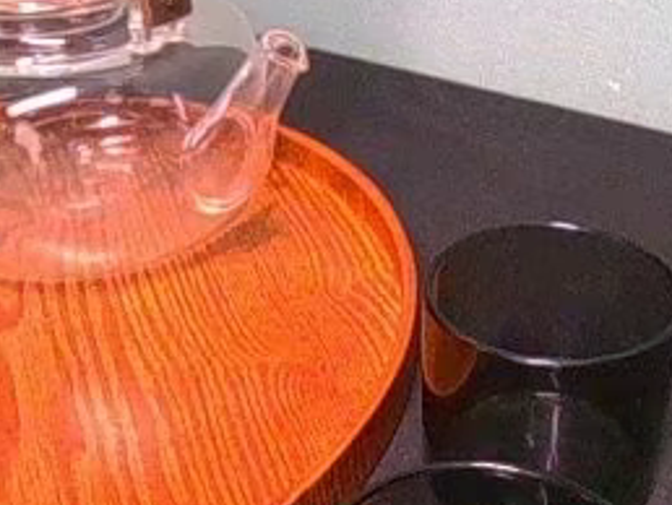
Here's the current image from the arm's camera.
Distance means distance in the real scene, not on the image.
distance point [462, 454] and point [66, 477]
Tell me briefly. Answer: 11.0 cm
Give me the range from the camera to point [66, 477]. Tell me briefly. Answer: Depth: 28.5 cm.
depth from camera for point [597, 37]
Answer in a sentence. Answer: The camera is 48.1 cm from point [597, 37].
